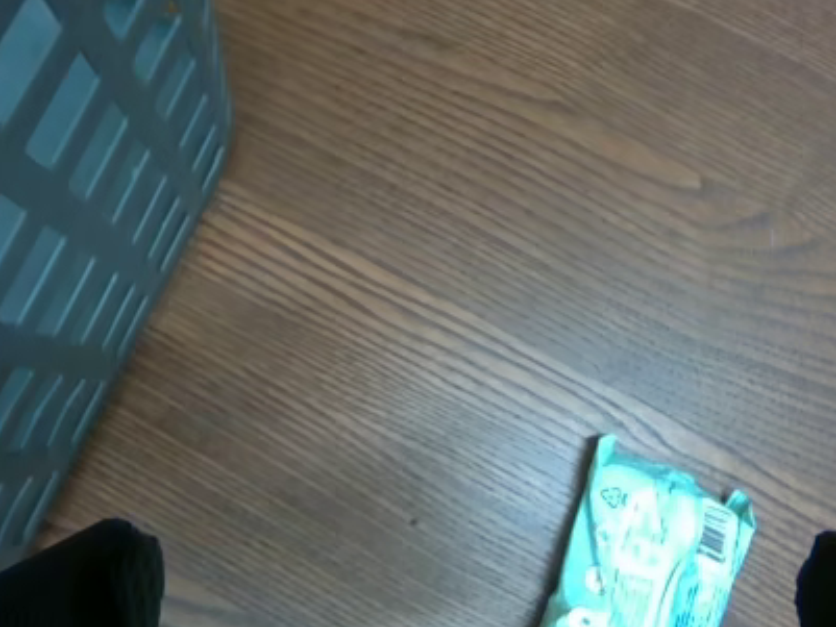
Tell me if the grey basket at pixel (17,115) is further right than the fingers. Reply YES or NO. -> NO
Tell me if the small teal packet at pixel (657,550) is further right than the fingers. Reply YES or NO. -> YES
Depth estimate for the grey basket at pixel (17,115), please. Answer in m. Digits only. -> 0.14
For alignment with the grey basket at pixel (17,115), how much vertical motion in the tool frame does the gripper need (m)? -> up 0.05
How far is the small teal packet at pixel (657,550) beyond where the jaws currently end, along the gripper axis (m)? Digits only. -> 0.15
